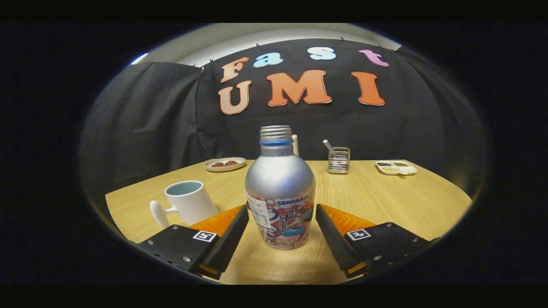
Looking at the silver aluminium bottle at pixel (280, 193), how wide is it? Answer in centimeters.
6.6cm

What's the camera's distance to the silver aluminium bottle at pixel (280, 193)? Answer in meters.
0.116m

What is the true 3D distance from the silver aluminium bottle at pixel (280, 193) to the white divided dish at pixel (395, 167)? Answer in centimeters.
55.2cm

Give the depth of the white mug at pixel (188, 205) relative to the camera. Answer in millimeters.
181mm

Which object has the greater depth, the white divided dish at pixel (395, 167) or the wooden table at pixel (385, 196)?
the white divided dish

